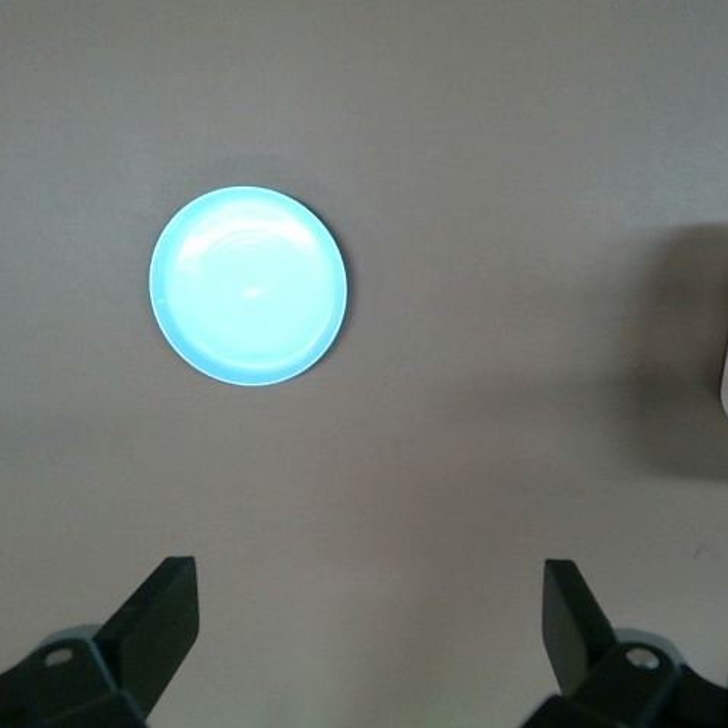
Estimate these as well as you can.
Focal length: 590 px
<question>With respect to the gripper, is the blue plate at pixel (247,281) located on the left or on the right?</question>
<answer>left</answer>
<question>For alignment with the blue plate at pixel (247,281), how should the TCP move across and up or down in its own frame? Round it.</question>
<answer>left by 14 centimetres, up by 11 centimetres</answer>
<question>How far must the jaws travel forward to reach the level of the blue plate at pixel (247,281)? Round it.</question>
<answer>41 centimetres</answer>
